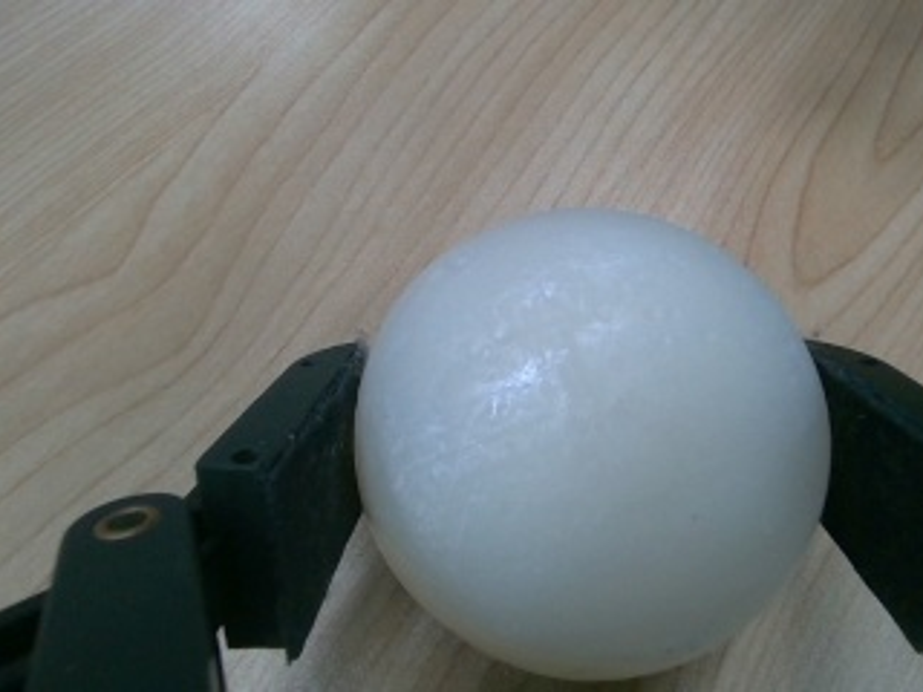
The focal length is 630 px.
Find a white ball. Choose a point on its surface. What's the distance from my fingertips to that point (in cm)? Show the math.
Where the fingertips would meet: at (570, 387), depth ≈ 11.4 cm
White ball: at (595, 433), depth ≈ 6.9 cm
Forward = object depth − fingertip depth = 6.9 − 11.4 = -4.5 cm
Right of the fingertips ≈ -0.1 cm
Down from the fingertips ≈ 0.2 cm
Straight-line distance = √(forward² + right² + down²) = √((-4.5)² + (-0.1)² + 0.2²) = 4.5 cm
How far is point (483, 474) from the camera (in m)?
0.07
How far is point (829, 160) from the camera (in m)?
0.14
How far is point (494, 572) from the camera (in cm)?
6.8
